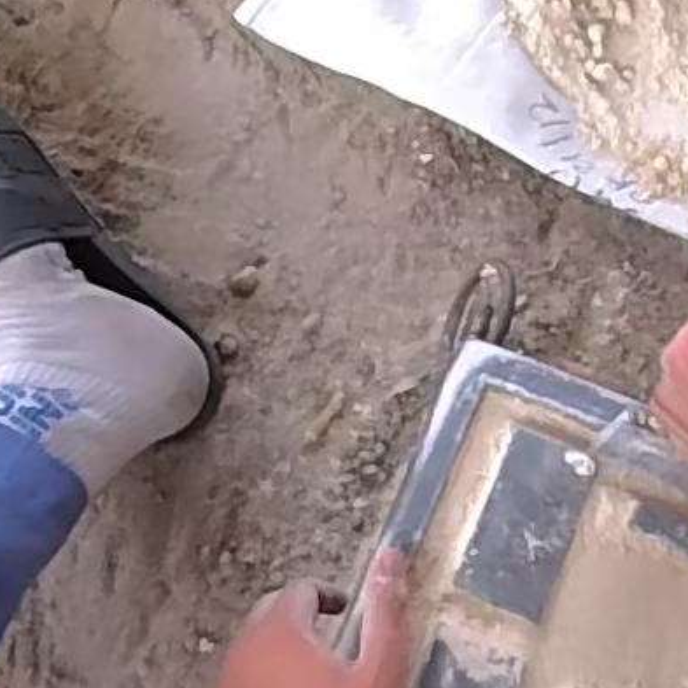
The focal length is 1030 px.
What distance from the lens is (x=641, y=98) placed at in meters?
0.750

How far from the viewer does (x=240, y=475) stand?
699 mm

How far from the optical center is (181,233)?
740 mm

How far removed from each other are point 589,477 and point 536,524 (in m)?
0.039

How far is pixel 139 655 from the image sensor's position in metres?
0.666

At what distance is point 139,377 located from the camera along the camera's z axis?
0.619 metres

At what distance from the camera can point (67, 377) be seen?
1.960 ft

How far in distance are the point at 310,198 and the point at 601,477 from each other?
307 millimetres

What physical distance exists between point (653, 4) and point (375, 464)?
413 millimetres

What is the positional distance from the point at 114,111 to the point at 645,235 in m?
0.407

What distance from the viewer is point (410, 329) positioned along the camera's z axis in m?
0.720

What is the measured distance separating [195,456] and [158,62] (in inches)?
12.25

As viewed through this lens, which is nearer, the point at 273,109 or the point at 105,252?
the point at 105,252

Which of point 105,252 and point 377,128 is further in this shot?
point 377,128

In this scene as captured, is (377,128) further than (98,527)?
Yes

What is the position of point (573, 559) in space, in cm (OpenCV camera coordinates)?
(12.0, 11.1, 55.1)

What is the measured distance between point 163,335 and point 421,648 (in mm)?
242

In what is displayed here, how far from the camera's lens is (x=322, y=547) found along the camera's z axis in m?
0.678

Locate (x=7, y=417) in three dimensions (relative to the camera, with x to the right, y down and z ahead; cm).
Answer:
(-18.8, 4.0, 57.6)

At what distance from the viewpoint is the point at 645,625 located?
0.542 m

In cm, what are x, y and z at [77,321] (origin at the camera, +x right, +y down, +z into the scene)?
(-16.1, -1.5, 61.9)
